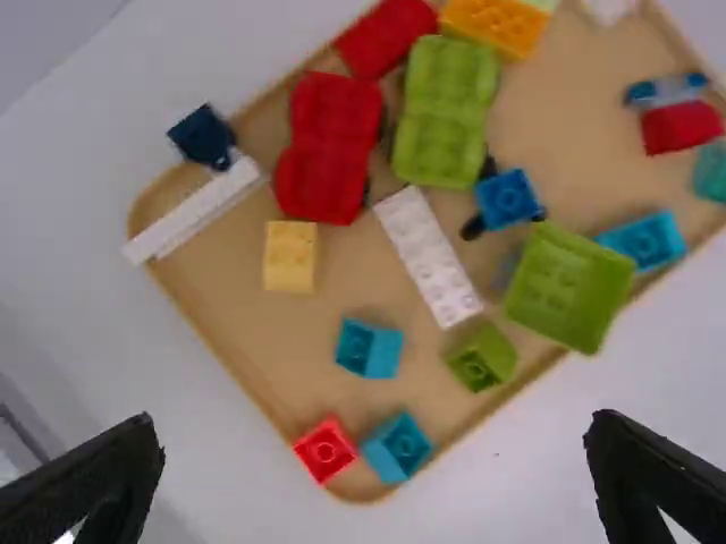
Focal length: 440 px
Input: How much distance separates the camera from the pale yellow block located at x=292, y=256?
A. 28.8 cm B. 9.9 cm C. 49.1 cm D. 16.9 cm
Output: A
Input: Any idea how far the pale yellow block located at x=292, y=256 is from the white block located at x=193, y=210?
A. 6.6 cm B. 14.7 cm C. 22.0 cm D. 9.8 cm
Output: A
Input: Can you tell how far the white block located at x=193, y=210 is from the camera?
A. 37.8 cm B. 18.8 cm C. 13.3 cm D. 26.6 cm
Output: D
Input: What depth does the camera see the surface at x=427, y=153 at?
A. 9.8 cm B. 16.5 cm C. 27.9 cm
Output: C
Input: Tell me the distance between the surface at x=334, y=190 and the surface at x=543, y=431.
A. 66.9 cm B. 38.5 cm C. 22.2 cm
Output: C
